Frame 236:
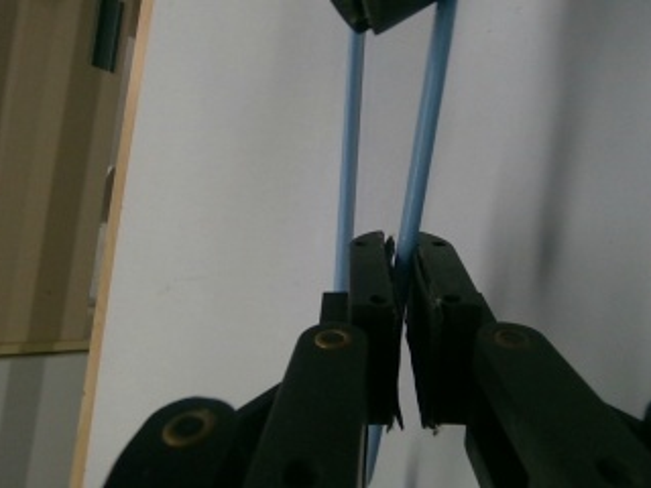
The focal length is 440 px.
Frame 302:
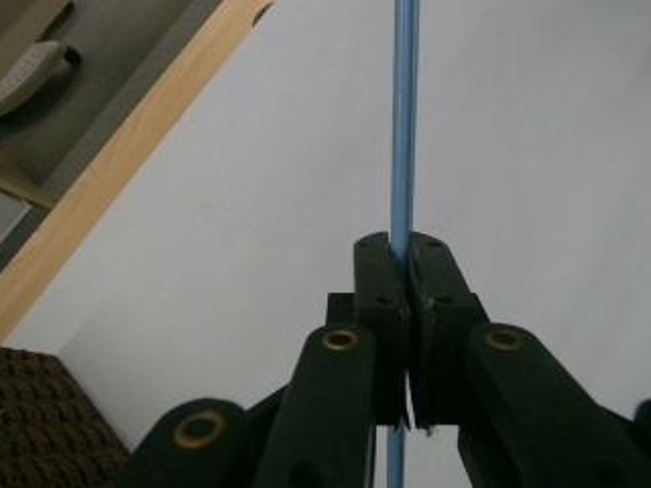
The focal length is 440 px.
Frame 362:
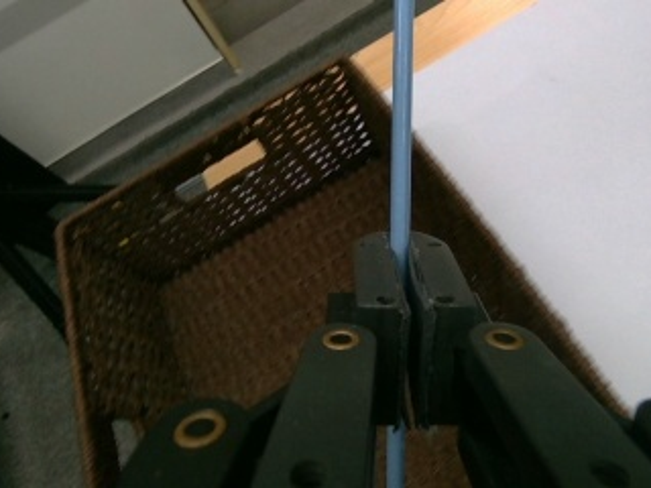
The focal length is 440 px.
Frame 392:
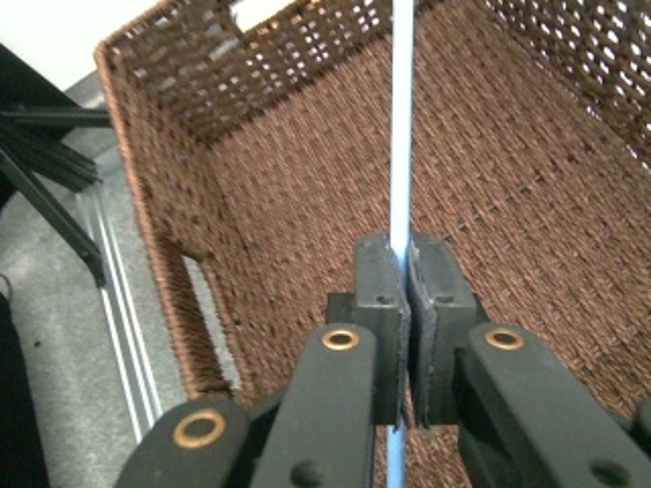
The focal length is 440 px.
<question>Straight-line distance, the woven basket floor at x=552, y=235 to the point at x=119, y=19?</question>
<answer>1.330 m.</answer>
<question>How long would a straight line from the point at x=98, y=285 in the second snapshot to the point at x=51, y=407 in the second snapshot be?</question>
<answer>0.108 m.</answer>
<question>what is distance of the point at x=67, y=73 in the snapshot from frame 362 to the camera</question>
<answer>1.221 m.</answer>
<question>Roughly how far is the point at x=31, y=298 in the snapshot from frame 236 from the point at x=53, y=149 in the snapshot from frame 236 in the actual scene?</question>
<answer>0.403 m.</answer>
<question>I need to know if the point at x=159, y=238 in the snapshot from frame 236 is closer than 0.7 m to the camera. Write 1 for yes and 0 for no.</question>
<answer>1</answer>
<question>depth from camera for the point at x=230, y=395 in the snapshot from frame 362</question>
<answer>0.363 m.</answer>
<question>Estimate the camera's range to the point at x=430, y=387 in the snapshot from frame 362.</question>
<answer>0.080 m.</answer>
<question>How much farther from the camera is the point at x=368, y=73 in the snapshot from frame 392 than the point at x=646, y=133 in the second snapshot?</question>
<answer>0.092 m.</answer>
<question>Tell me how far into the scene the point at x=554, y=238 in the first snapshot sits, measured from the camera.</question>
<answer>0.114 m.</answer>
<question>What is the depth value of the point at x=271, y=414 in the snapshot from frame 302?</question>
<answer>0.069 m.</answer>
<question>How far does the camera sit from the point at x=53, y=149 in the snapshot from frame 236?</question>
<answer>1.241 m.</answer>
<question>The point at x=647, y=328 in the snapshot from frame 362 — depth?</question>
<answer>0.292 m.</answer>
